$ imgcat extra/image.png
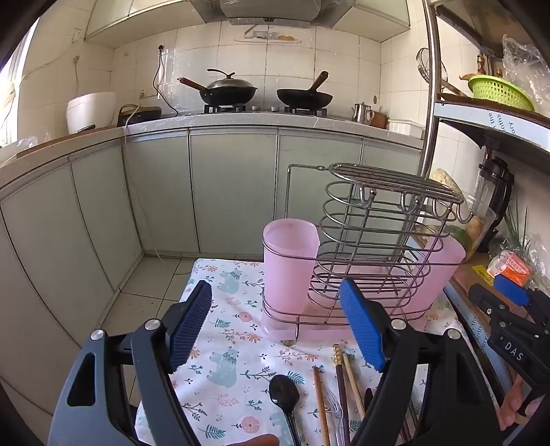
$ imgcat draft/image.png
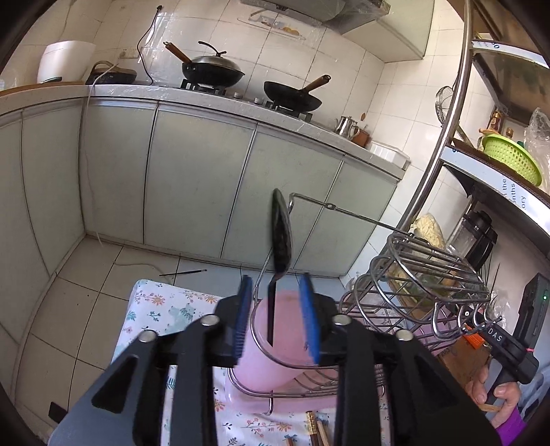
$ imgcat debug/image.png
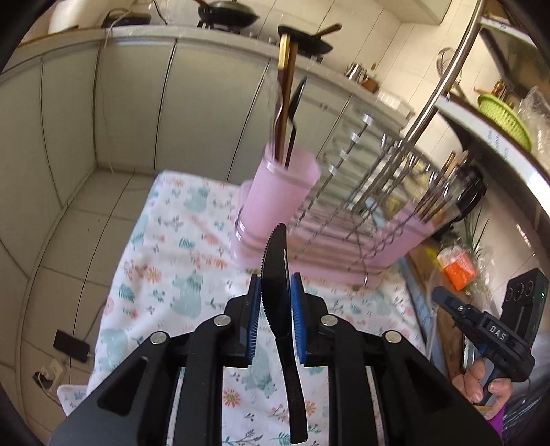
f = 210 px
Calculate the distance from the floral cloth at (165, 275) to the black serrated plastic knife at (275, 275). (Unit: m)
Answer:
About 0.18 meters
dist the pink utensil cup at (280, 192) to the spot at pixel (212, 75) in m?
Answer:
About 0.78 meters
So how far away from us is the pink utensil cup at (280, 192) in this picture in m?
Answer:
About 0.20 meters
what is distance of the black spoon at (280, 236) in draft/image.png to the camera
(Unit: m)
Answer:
About 0.12 meters
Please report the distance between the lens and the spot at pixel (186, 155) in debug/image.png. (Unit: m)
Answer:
About 0.93 meters
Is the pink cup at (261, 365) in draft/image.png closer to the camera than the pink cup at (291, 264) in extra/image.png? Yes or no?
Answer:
Yes
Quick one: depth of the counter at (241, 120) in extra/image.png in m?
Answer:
About 0.80 meters
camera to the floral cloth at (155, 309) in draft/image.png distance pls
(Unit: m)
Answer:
About 0.25 meters
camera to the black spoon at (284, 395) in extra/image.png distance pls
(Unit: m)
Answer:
About 0.19 meters
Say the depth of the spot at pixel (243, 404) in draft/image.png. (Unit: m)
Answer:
About 0.17 meters
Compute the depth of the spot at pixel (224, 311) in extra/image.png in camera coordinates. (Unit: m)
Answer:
About 0.31 meters
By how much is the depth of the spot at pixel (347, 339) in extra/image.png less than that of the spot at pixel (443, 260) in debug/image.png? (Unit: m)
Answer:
0.20 meters
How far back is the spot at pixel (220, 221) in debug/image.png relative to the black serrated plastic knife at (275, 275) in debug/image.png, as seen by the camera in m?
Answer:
About 0.20 meters
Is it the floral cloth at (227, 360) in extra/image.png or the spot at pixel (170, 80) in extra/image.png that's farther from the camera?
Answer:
The spot at pixel (170, 80) in extra/image.png
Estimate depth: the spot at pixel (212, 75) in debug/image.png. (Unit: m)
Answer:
About 0.66 meters
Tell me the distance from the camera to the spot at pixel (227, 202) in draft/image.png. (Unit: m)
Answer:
About 0.87 meters
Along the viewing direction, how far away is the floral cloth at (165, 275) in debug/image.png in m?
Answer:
About 0.24 meters
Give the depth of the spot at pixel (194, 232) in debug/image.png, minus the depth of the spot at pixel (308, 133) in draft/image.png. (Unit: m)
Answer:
-0.47 meters
